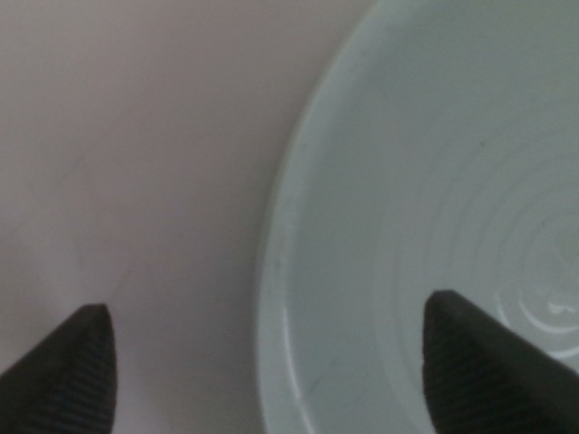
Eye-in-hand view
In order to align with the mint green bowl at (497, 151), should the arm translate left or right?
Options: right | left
right
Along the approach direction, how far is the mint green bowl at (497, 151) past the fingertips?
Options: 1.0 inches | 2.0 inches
2.0 inches
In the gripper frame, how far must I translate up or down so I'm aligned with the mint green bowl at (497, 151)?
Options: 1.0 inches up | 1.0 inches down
1.0 inches up
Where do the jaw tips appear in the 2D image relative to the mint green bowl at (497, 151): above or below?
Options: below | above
below
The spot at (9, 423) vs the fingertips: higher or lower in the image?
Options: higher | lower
lower
